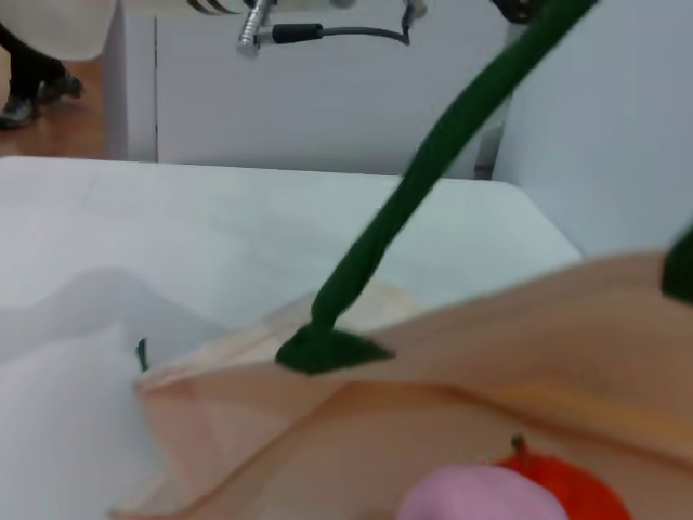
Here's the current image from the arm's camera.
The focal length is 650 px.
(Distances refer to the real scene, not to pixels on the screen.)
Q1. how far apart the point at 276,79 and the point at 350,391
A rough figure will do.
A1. 410 millimetres.

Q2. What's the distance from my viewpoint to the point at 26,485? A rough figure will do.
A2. 330 millimetres.

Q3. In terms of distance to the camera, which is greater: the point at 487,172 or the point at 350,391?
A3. The point at 487,172.

